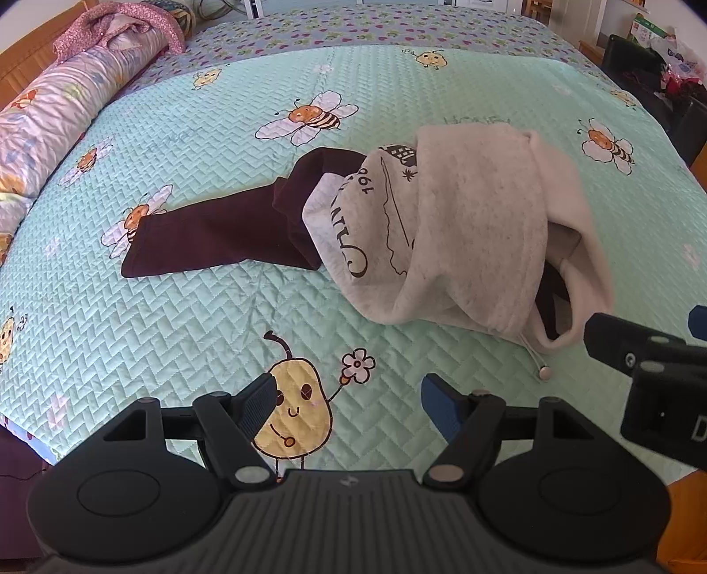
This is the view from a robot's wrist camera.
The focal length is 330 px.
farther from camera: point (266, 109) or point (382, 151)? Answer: point (266, 109)
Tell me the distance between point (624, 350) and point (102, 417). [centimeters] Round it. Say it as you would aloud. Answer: forty-three centimetres
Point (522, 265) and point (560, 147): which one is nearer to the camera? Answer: point (522, 265)
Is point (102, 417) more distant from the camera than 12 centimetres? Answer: yes
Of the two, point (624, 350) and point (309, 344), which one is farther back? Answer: point (309, 344)
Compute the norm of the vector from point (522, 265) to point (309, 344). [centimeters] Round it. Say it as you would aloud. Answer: nineteen centimetres
